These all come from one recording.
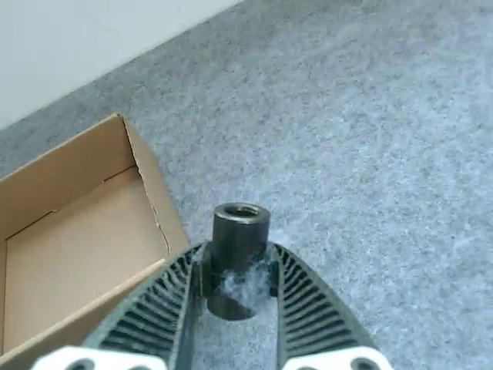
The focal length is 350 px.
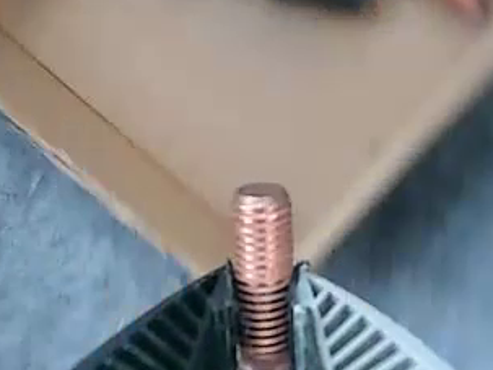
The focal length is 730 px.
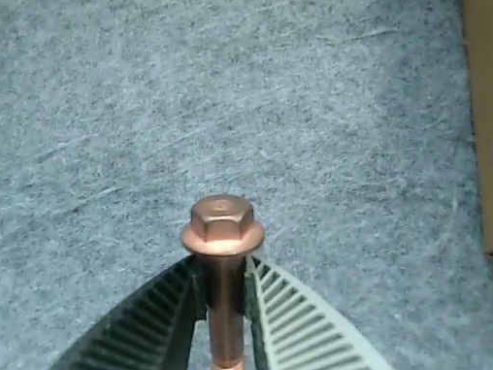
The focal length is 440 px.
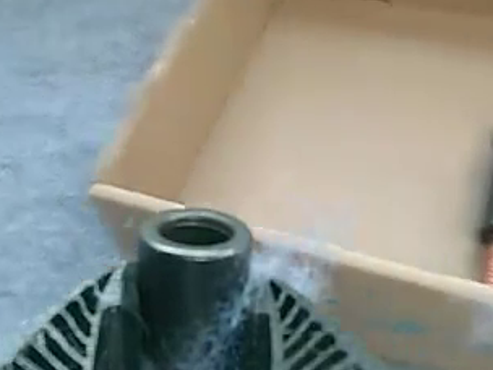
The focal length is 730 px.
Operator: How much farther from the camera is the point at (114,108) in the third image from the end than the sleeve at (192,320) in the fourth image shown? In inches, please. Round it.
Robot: 6 inches.
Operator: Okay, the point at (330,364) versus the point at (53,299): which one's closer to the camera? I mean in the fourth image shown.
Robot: The point at (330,364).
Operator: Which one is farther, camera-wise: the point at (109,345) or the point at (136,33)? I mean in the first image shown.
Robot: The point at (136,33).
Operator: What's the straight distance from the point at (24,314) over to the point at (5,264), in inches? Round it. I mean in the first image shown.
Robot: 2 inches.
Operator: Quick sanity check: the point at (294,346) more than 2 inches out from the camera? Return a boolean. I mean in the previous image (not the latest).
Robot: True
